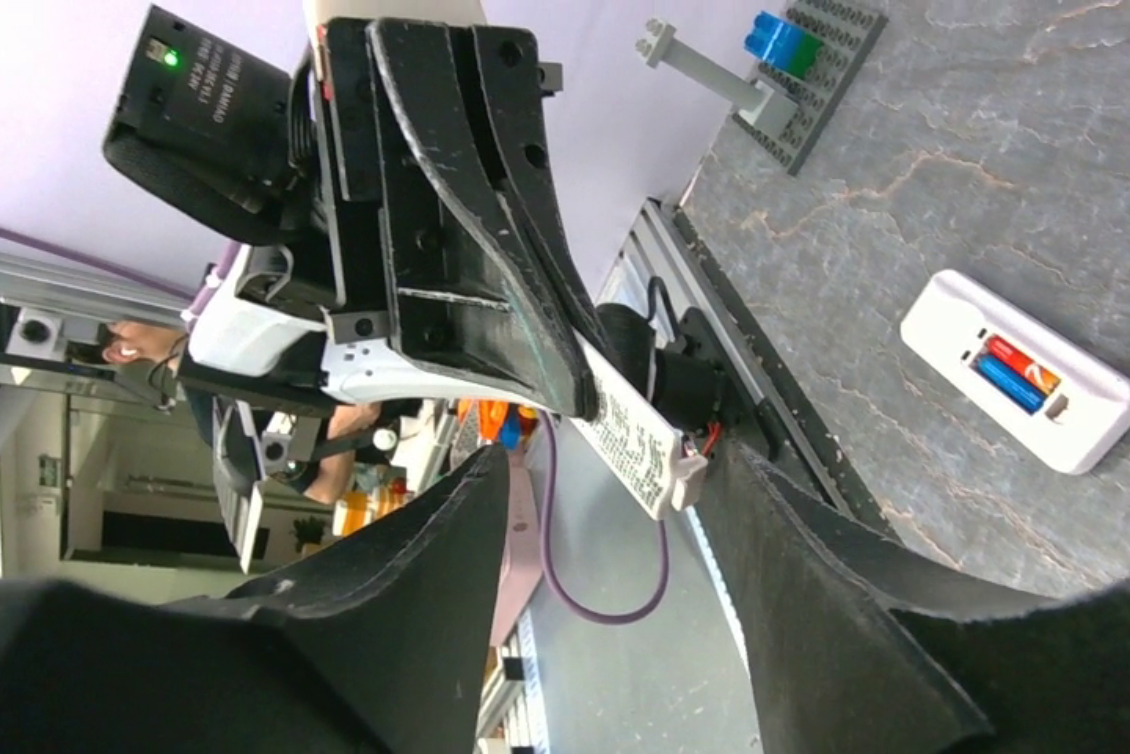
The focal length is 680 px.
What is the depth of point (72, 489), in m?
4.202
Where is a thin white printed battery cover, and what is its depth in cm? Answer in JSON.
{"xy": [630, 432], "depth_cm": 15.7}
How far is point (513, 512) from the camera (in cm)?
87.7
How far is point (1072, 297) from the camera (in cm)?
32.8
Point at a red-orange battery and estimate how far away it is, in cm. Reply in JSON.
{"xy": [1041, 377], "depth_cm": 31.5}
